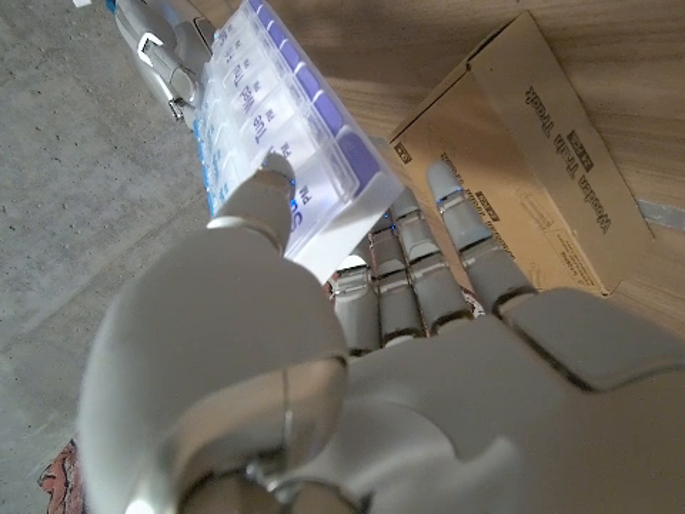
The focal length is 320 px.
Is the cardboard box at pixel (535, 143) farther from the camera than the point at (44, 416), or is it the other way around?
the point at (44, 416)
Which is more close to camera, the point at (113, 293) or the point at (394, 143)?
the point at (394, 143)
Which of the two, the point at (90, 339) or the point at (62, 96), is further from the camera?
the point at (90, 339)
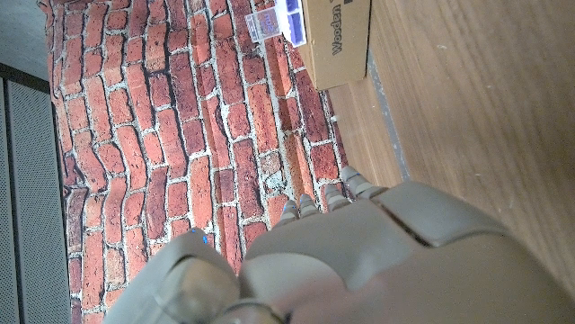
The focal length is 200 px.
Is the point at (117, 236) farther from the camera than the cardboard box at pixel (337, 40), or is it the other way around?
the point at (117, 236)
Which is more close to camera, the point at (159, 37) or the point at (396, 56)?
the point at (396, 56)
Which of the two, the point at (473, 148) or the point at (237, 147), is further from the camera?
the point at (237, 147)
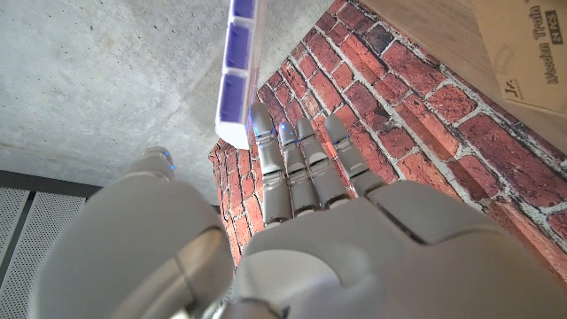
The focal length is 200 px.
Is the point at (400, 25) farther from the camera than the point at (431, 179), or is it the other way around?
the point at (400, 25)
Which is more close to camera, the point at (462, 112) or the point at (191, 36)?
the point at (462, 112)
Which of the two, the point at (407, 161) or the point at (299, 75), is further from the camera?
the point at (299, 75)
